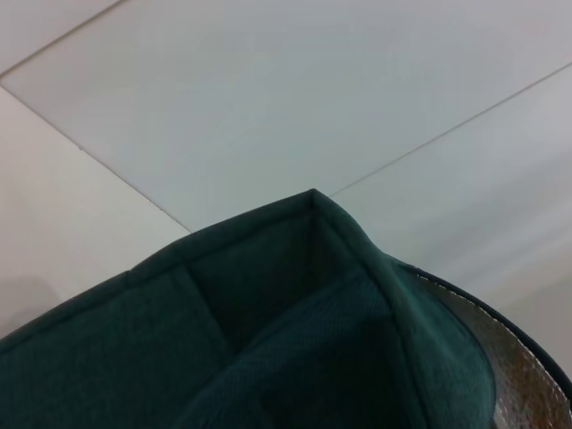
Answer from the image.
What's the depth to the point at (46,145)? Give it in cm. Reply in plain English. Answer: In camera coordinates, the point at (46,145) has a depth of 43.0 cm.
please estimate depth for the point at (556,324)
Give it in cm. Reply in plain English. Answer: The z-distance from the camera to the point at (556,324) is 154.1 cm.
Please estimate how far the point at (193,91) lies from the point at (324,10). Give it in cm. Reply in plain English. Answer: The point at (324,10) lies at a distance from the point at (193,91) of about 12.1 cm.
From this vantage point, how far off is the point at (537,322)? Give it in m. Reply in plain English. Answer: In this image, the depth of the point at (537,322) is roughly 1.553 m.
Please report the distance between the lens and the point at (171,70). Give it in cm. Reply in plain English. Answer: The point at (171,70) lies at roughly 44.9 cm from the camera.
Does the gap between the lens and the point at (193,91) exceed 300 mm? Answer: yes
